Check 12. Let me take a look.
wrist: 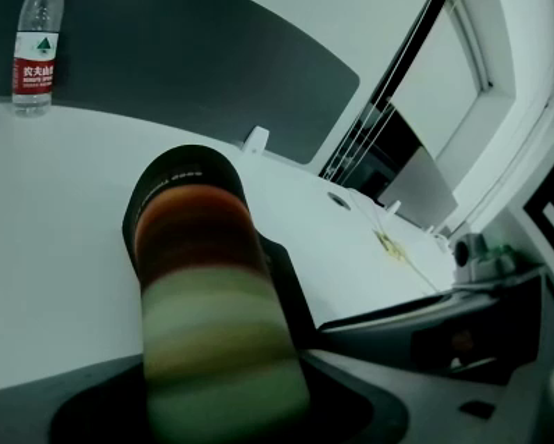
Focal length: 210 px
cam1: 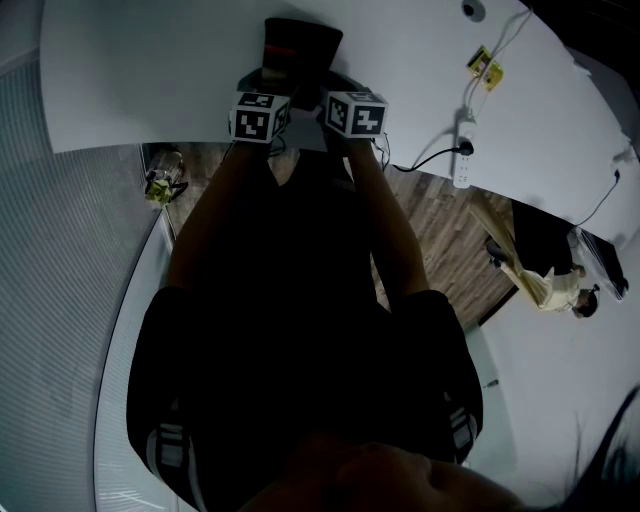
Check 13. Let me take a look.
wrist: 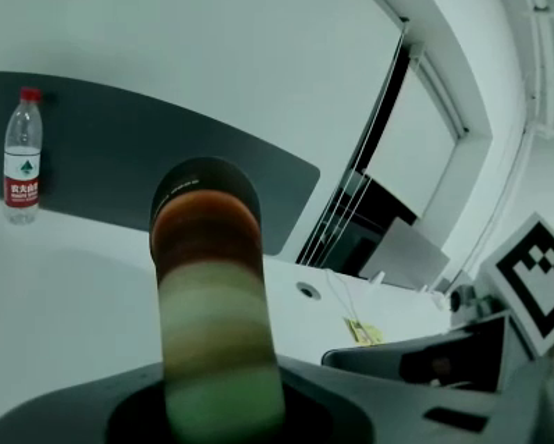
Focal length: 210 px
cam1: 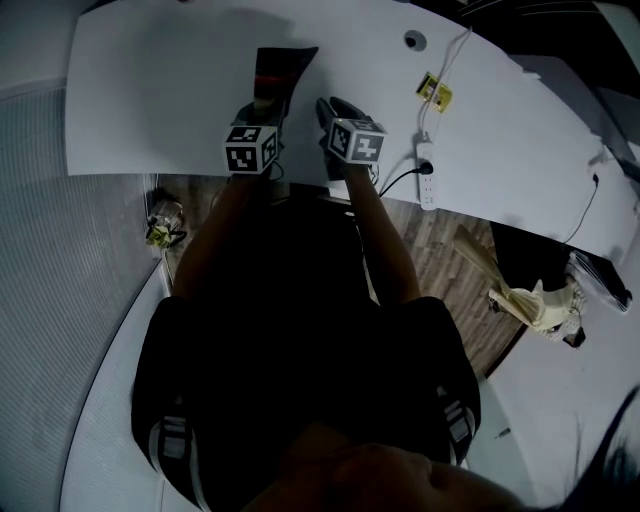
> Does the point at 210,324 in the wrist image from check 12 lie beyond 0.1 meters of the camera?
No.
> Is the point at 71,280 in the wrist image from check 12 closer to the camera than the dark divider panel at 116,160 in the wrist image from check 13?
Yes.
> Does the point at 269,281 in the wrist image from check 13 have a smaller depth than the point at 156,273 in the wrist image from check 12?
No.
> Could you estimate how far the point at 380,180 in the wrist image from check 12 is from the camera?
1.231 meters.
